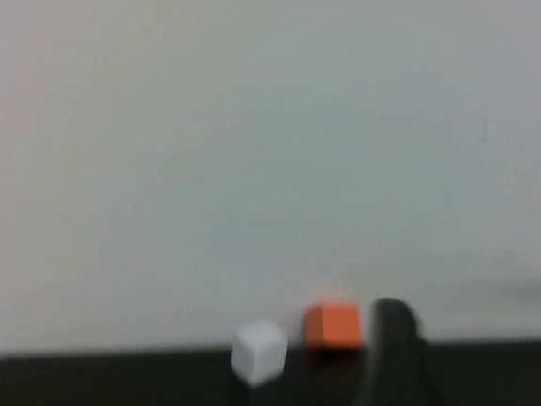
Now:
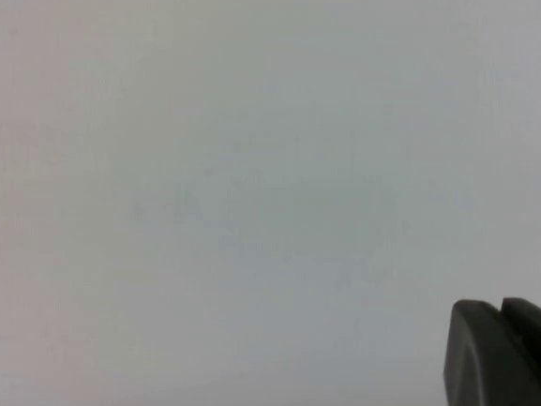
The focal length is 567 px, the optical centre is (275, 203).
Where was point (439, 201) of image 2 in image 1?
out of view
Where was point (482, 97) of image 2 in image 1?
out of view
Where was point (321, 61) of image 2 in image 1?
out of view
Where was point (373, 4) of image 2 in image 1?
out of view
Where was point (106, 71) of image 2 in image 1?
out of view
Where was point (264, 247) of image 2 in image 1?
out of view
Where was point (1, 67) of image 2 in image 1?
out of view
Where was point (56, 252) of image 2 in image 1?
out of view
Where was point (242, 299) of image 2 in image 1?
out of view
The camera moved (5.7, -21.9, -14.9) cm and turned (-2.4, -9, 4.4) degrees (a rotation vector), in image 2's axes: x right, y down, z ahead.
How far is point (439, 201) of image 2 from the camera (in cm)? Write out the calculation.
In image 1: out of view, so can't triangulate
Depth by eye ≈ 33.5 cm
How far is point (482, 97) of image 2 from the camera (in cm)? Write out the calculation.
In image 1: out of view, so can't triangulate
Depth by eye ≈ 32.3 cm
